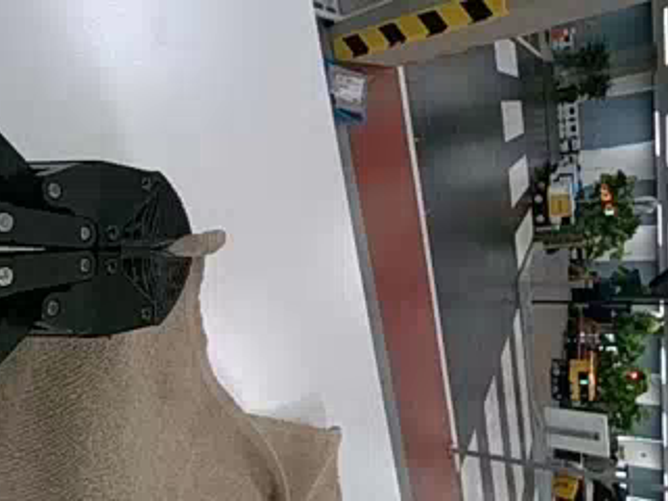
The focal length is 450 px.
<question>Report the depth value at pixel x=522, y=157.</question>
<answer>747.7 cm.</answer>
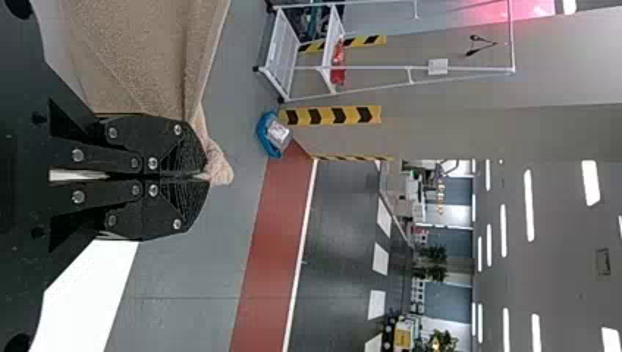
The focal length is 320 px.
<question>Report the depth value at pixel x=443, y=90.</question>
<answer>208.7 cm.</answer>
